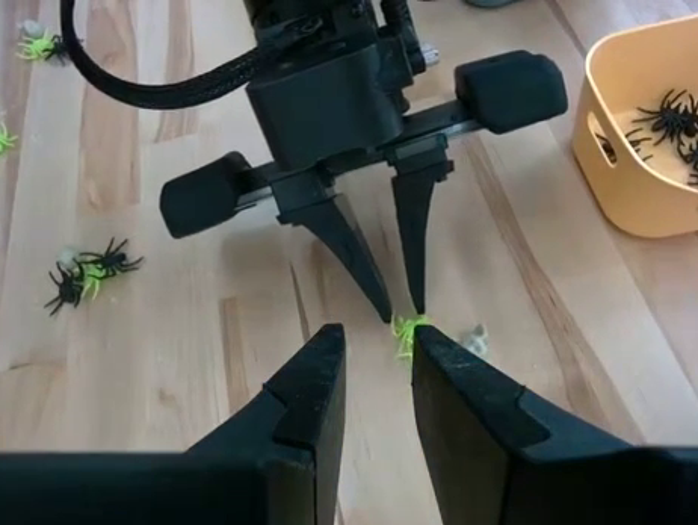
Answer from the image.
Must the end effector translate rightward to align with the orange tray at (632,188)? (yes/no)
Answer:
Yes.
How much more must the gripper move forward for its fingers to be level with the orange tray at (632,188)? Reply in plain English.
Answer:
About 13.7 cm, forward only.
